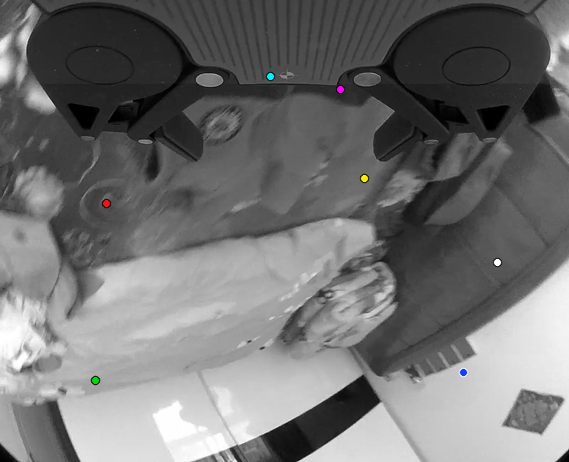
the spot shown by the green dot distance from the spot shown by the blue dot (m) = 1.802
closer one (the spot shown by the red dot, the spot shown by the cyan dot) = spot shown by the cyan dot
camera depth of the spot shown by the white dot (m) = 0.818
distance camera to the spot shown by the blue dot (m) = 1.090
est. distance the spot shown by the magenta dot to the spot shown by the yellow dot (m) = 0.331
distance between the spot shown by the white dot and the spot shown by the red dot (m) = 1.225
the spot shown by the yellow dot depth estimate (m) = 0.619
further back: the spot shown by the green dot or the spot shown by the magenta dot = spot shown by the green dot
